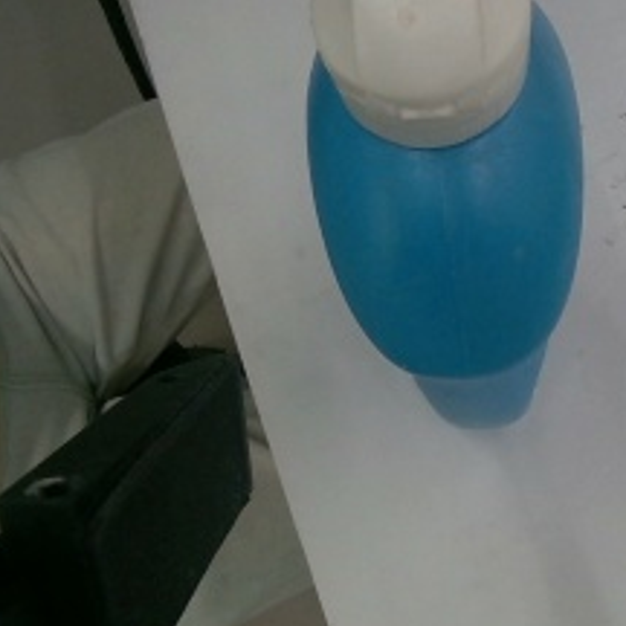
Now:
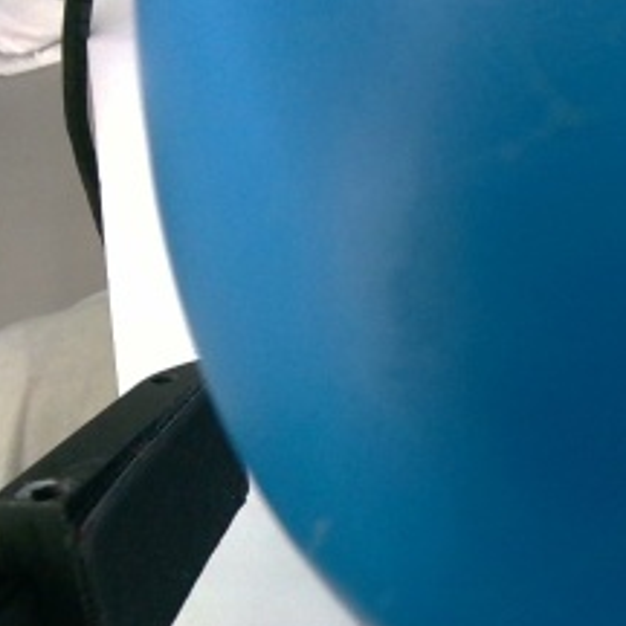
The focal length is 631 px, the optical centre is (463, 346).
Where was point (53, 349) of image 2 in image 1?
[106, 166]
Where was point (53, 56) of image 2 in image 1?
out of view
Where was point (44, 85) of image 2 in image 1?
out of view
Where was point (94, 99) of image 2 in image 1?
out of view
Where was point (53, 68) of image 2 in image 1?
out of view
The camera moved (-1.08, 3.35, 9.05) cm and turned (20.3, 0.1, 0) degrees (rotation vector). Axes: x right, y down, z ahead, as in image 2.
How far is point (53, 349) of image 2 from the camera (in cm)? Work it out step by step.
In image 1: (106, 166)
Lens distortion: small
Corrected for the turn = (106, 166) rotated by (-20.3, -0.1, 0) degrees = (117, 394)
Shift in x = 117 − 53 = 64 px
Pixels from centre = 117 − 463 = -346 px
Depth = (focal length × move right − pixels from centre × move ahead) / shift = (631 × (-1.08) − (-346) × 9.05) / 64 = (-681.48 − (-3131.3)) / 64 = 2449.82 / 64 = 38.3 cm
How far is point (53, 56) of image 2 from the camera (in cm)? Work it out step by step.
In image 1: out of view, so can't triangulate
Depth ≈ 147.9 cm
